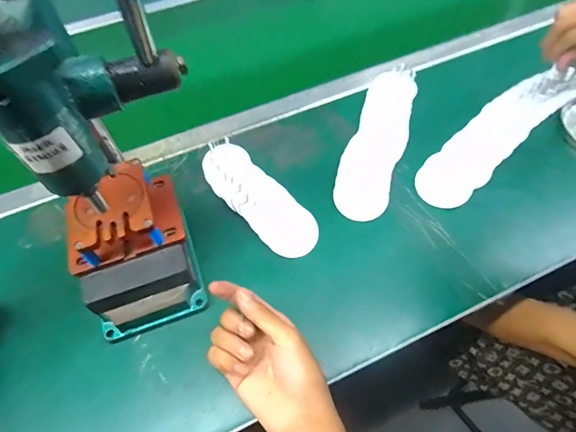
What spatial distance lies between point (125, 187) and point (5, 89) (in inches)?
6.69

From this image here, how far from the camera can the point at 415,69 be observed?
0.56 metres

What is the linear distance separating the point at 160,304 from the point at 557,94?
595 millimetres

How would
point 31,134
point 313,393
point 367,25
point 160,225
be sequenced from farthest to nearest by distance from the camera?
point 367,25
point 160,225
point 313,393
point 31,134

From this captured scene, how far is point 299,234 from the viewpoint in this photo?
0.42 meters

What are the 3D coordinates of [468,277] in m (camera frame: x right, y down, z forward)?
(0.190, 0.066, 0.398)

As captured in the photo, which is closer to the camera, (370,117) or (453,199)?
(453,199)

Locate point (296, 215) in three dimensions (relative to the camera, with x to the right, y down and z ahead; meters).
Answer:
(0.009, 0.000, 0.427)

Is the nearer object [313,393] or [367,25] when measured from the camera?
[313,393]

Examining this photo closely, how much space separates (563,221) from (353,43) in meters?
0.64

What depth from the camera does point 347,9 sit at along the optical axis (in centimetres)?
85.0

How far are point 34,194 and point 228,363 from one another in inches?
14.33

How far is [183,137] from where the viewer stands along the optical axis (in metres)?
0.52

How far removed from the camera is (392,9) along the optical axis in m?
0.90

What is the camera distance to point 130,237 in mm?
344

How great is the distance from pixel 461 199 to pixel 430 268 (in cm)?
10.1

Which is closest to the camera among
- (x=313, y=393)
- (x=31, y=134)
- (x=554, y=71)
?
(x=31, y=134)

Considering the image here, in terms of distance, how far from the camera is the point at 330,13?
850 millimetres

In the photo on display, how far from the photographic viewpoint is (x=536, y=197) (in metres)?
0.45

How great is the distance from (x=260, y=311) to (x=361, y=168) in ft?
0.81

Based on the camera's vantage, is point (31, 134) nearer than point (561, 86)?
Yes

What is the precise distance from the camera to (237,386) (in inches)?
12.39

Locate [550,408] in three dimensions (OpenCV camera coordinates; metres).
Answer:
(0.370, 0.273, 0.539)
